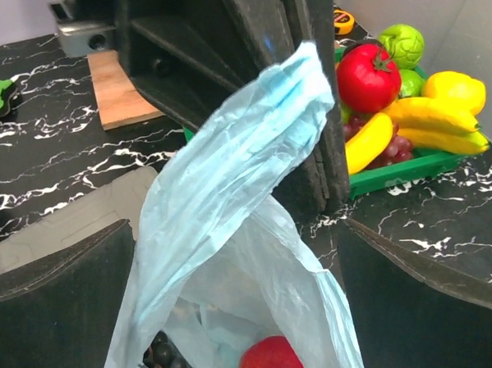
<question>If a card slides sideways across the lens and the yellow fruit at <449, 84> is still visible after the red apple is hidden, which side did the card come from, right or left?</question>
<answer>Left.</answer>
<question>A person faces the camera. To push the yellow fruit at <449, 84> toward the red apple, which way should they slide it, their right or left?</question>
<answer>Right.</answer>
